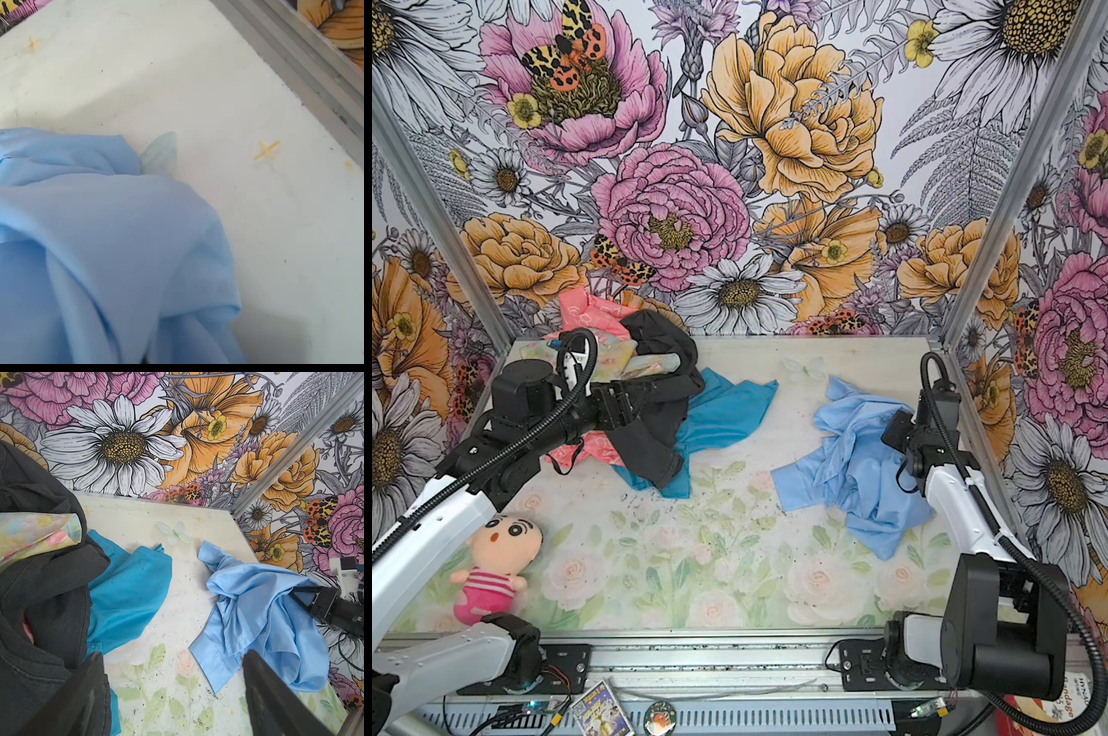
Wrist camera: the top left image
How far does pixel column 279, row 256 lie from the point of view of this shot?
It's 22.5 cm away.
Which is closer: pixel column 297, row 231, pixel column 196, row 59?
Pixel column 297, row 231 is closer to the camera.
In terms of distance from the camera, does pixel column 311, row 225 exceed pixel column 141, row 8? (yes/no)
no
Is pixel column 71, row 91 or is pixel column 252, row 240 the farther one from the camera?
The more distant is pixel column 71, row 91.
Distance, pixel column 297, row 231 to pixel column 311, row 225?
Roughly 1.1 cm.
